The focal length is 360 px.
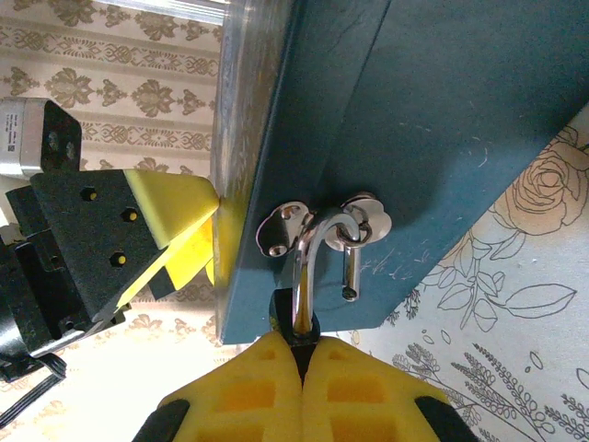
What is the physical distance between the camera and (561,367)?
0.287 ft

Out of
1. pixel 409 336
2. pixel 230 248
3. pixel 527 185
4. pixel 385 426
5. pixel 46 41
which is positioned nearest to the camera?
pixel 385 426

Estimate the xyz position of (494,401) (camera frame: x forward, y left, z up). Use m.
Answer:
(0.106, -0.059, -0.054)

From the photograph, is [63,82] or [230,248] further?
[63,82]

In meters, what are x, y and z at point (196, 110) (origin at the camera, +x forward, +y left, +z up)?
(0.675, 0.190, 0.207)

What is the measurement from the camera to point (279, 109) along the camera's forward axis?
69 mm

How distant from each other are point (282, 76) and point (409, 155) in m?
0.038

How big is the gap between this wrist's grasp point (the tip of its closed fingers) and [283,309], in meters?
0.013

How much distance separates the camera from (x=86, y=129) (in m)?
0.621

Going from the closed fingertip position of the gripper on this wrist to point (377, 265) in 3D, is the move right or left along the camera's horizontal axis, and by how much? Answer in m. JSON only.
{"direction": "right", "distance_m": 0.026}

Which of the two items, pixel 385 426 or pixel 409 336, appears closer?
pixel 385 426

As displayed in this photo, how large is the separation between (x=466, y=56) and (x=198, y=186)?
0.120 metres

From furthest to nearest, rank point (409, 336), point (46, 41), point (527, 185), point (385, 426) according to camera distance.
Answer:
point (46, 41) > point (409, 336) > point (527, 185) > point (385, 426)

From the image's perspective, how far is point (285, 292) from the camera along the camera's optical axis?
10.4 centimetres

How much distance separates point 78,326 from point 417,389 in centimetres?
12.6

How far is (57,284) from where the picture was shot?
13.9 cm

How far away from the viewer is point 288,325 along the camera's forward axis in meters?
0.094

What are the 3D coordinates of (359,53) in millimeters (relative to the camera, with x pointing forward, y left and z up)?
(63, -11, 29)

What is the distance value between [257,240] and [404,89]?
52 millimetres

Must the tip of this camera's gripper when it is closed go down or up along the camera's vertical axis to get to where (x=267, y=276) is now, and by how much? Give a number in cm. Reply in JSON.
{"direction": "up", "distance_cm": 1.8}

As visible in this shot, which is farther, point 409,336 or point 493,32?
point 409,336

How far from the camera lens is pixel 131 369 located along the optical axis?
2.093 feet

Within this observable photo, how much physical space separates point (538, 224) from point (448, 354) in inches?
2.21

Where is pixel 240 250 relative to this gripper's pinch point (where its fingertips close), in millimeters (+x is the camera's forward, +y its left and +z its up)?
(8, 17, 27)

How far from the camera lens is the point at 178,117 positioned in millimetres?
666

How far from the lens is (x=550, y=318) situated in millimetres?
91

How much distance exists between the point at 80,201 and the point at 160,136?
0.567 meters
